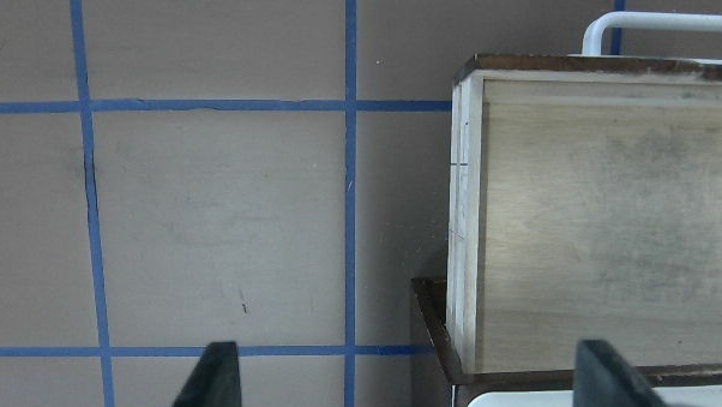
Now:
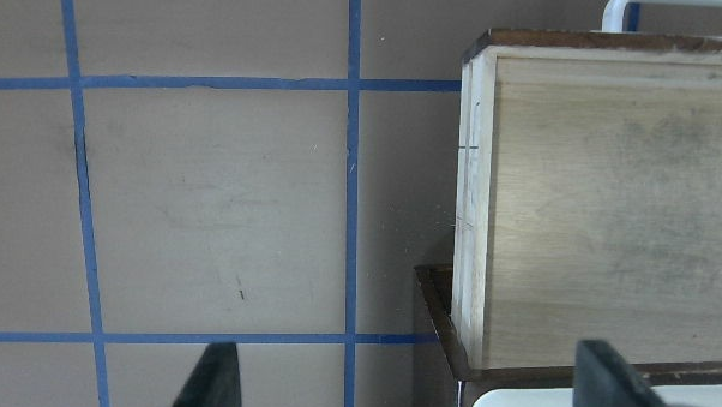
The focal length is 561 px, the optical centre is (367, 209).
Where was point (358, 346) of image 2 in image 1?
[357, 357]
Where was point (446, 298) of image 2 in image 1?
[441, 308]
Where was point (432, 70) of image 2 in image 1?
[425, 91]
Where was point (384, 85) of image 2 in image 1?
[380, 106]
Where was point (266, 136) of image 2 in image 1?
[268, 155]
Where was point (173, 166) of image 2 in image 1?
[178, 185]
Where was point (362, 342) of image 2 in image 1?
[362, 354]
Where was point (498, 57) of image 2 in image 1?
[484, 79]
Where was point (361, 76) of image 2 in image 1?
[358, 97]
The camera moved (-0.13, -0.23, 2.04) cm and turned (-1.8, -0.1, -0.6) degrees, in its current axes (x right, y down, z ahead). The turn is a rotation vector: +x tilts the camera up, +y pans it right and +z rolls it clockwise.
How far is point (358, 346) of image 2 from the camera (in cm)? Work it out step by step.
Match in image 1: (357, 357)
Lens distortion: small
Without the rotation = (357, 357) rotated by (1.8, 0.1, 0.6) degrees = (357, 338)
Shift in y = 338 - 346 = -8 px, too small to triangulate
Depth ≈ 53.5 cm
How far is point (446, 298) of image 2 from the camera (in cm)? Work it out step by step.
Match in image 1: (441, 308)
Lens distortion: small
Without the rotation = (441, 308) rotated by (1.8, 0.1, 0.6) degrees = (441, 291)
Shift in y = 291 - 298 = -7 px, too small to triangulate
Depth ≈ 44.4 cm
